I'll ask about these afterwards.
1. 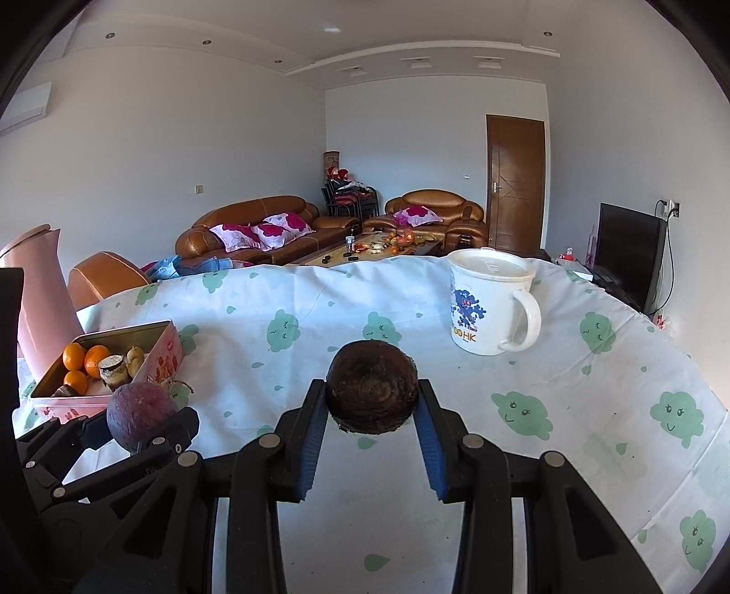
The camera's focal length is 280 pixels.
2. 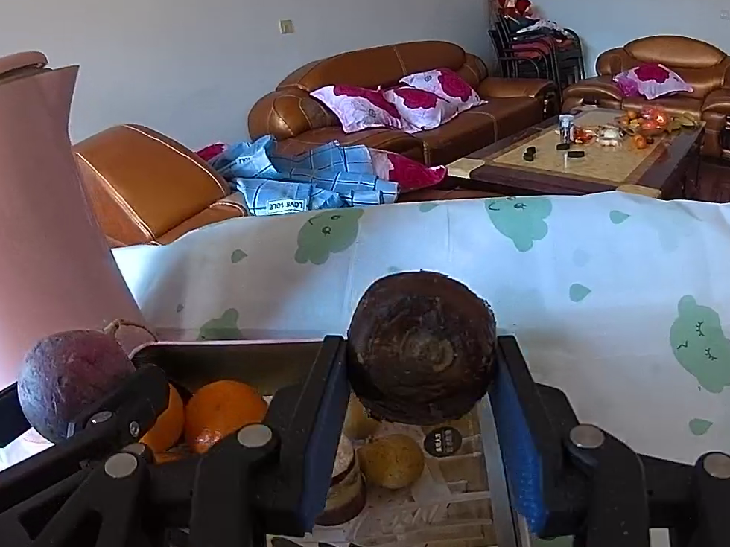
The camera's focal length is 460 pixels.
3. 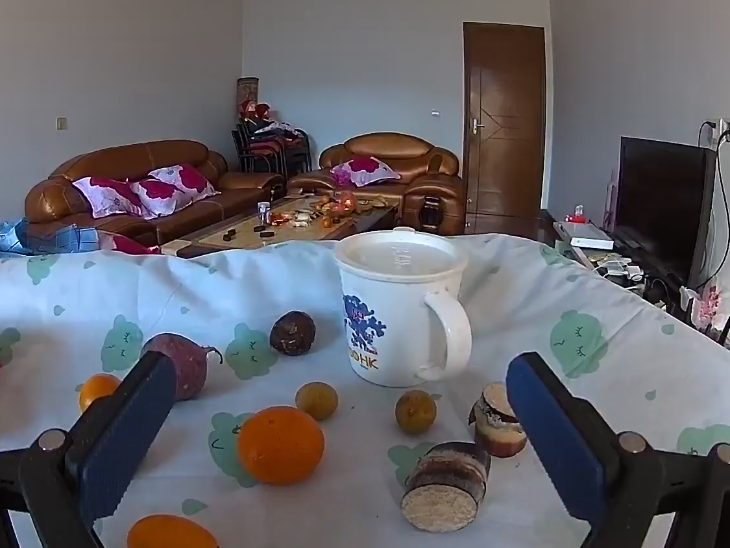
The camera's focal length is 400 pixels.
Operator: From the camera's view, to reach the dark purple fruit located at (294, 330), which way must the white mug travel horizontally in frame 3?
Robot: Left
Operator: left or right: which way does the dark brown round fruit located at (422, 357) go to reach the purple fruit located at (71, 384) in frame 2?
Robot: Left
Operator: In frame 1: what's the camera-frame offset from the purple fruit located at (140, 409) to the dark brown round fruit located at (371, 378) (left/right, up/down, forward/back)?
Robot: Right by 12.3 cm, then up by 2.6 cm, then forward by 0.2 cm
